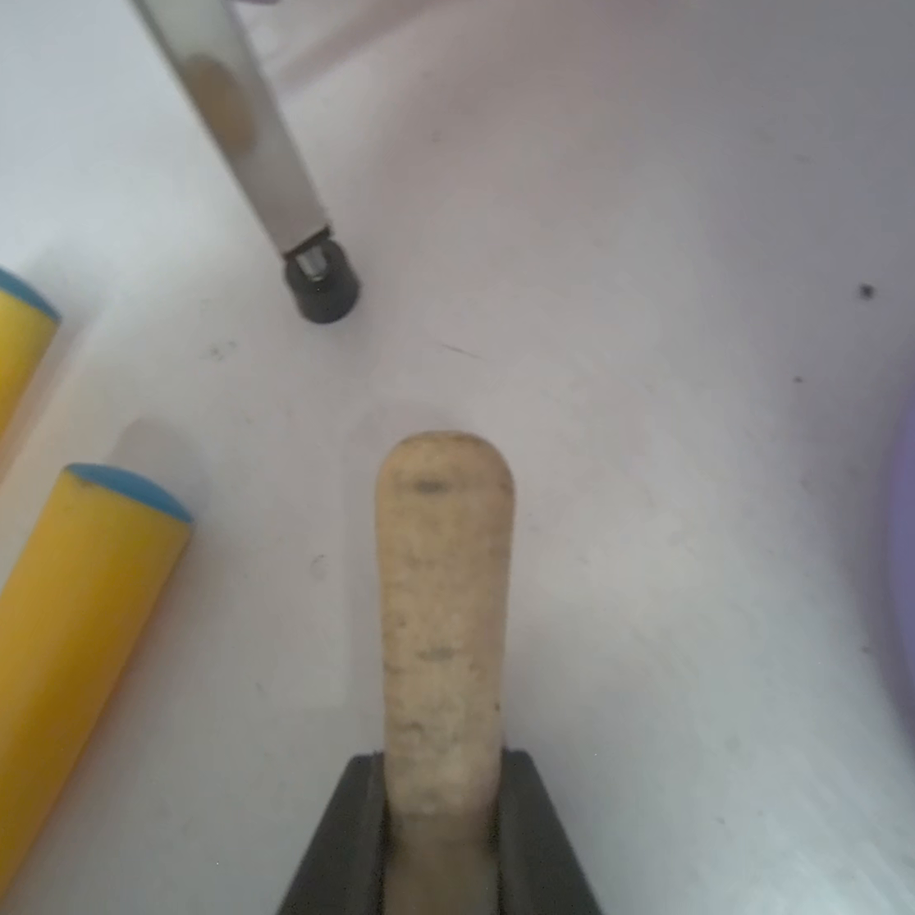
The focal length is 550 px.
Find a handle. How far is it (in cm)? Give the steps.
Pixel: (446, 486)
Endpoints: (384, 673), (500, 673)
Apparent size = 500 - 384 = 116 px
Real size ≈ 1.7 cm
Depth = focal length · real size / apparent size = 550 · 1.7 / 116 = 8.1 cm
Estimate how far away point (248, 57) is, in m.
0.08
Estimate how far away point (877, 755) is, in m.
0.09
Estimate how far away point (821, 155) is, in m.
0.12
